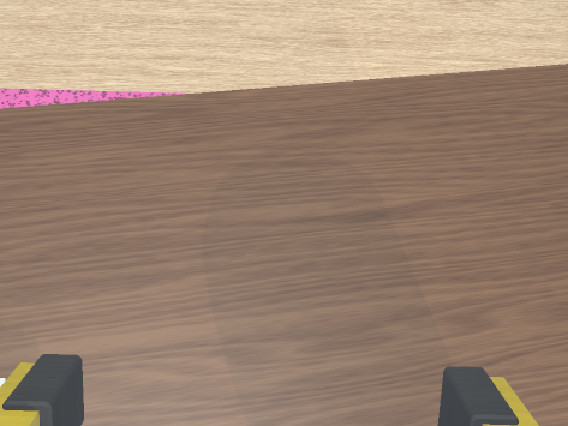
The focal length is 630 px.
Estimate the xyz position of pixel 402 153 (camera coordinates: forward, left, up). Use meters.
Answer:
(0.309, -0.058, 0.029)

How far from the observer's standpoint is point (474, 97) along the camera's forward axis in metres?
0.33

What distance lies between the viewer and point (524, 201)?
0.30 metres

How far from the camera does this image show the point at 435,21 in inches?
53.58

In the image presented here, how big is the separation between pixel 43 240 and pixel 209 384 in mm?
94

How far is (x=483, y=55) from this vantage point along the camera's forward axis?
131.1cm

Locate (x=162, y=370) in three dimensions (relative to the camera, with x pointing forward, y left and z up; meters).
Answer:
(0.239, 0.046, -0.059)

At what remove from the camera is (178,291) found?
0.26 m

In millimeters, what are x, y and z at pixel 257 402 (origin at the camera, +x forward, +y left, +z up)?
(235, 10, -70)

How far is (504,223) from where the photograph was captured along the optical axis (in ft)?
0.95

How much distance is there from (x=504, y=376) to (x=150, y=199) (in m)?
0.17

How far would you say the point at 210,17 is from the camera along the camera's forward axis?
1.31 m

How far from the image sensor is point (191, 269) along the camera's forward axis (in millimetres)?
264

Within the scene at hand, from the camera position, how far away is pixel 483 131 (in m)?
0.32

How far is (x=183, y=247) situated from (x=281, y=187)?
0.05 meters

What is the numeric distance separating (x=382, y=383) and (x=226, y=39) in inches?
44.28
